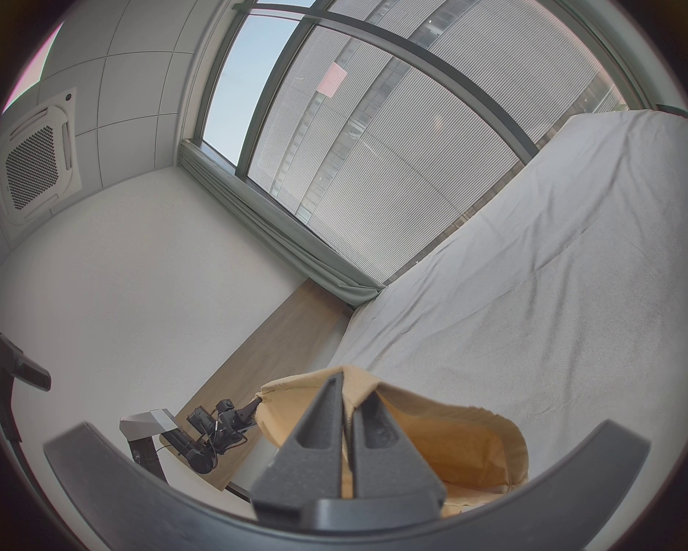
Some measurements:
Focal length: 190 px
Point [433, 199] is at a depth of 105.8 centimeters.
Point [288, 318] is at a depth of 124.6 centimeters.
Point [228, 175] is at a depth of 135.6 centimeters.
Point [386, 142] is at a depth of 100.3 centimeters.
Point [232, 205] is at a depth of 145.4 centimeters.
